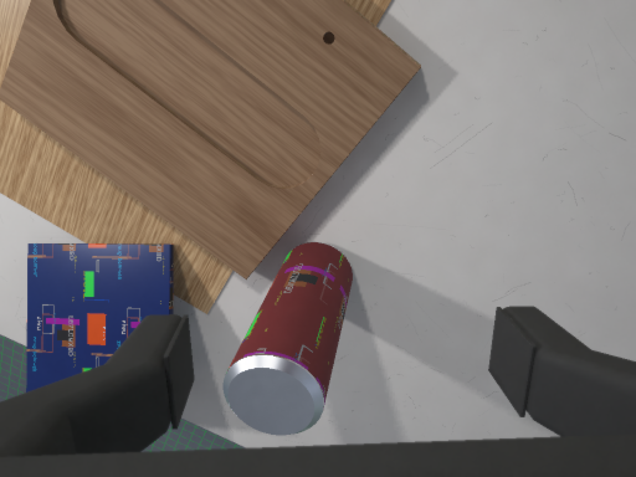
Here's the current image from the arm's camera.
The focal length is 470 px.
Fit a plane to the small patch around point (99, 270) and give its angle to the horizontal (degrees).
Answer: ~26°.
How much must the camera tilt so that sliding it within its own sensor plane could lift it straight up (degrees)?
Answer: ~62°.
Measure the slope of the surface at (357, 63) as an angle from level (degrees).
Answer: ~0°.
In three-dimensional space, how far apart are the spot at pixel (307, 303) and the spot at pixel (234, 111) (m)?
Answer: ~0.13 m.
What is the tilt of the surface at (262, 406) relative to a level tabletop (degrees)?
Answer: ~0°.
